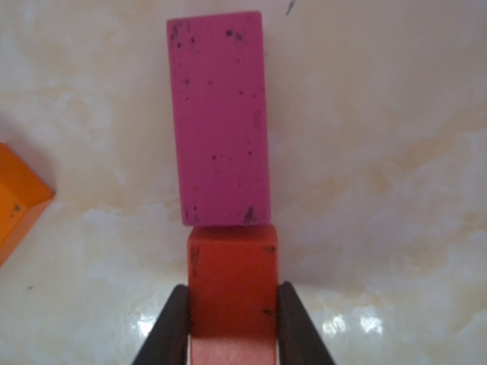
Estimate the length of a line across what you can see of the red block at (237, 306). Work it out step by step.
Physical size ≈ 2.7 cm
Opposite edges: (189, 306), (276, 306)
Apparent size = 276 - 189 = 87 px
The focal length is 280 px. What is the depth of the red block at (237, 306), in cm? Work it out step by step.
Depth = focal length × physical size / apparent size = 280 × 2.7 / 87 = 8.7 cm
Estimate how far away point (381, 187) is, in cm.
9.7
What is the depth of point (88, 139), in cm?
10.5
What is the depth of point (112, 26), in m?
0.100
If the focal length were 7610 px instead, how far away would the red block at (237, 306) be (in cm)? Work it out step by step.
Depth = focal length × physical size / apparent size = 7610 × 2.7 / 87 = 236.2 cm
